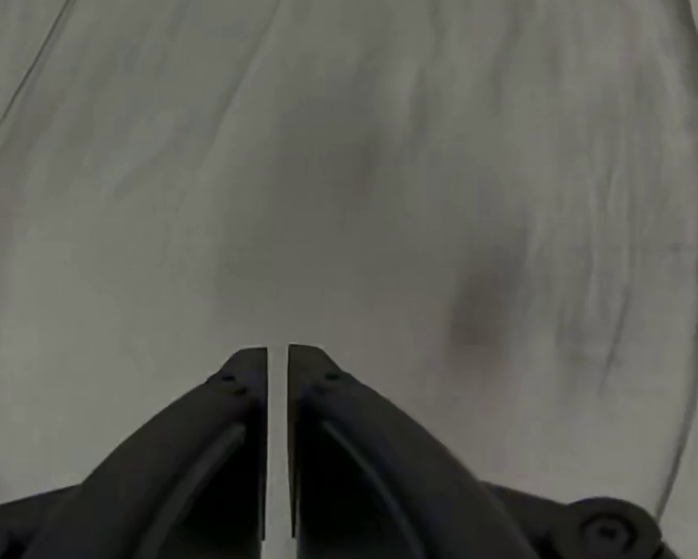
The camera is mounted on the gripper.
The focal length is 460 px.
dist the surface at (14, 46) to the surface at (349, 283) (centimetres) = 45.2
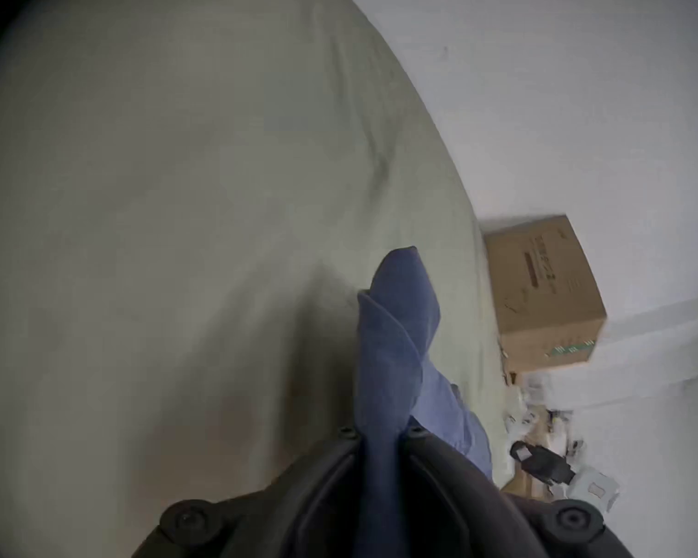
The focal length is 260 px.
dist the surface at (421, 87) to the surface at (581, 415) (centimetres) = 331.6
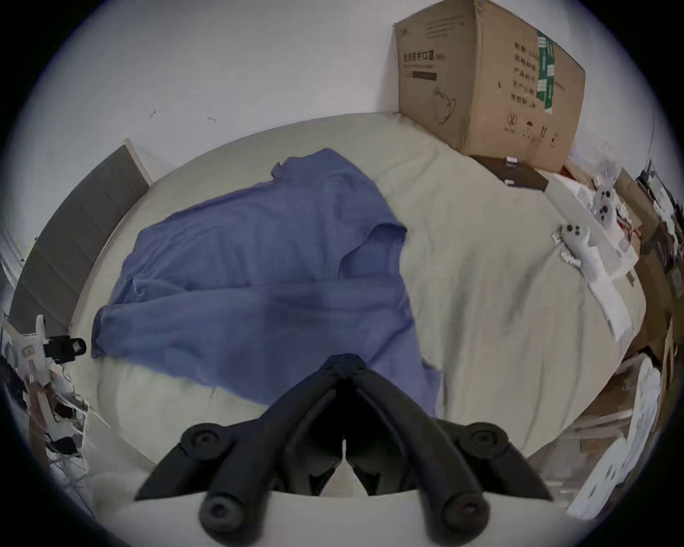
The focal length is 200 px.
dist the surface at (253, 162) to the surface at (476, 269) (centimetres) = 60.4
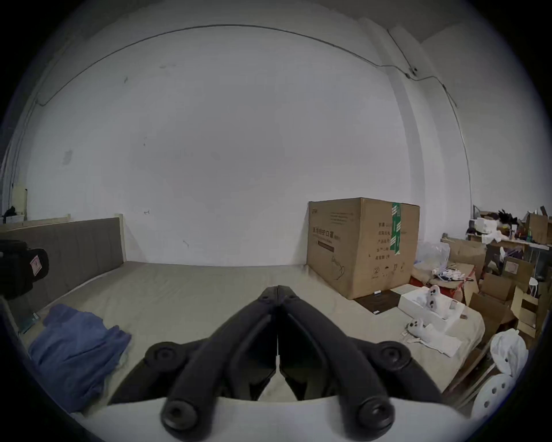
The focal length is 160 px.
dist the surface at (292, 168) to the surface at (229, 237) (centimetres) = 69.5
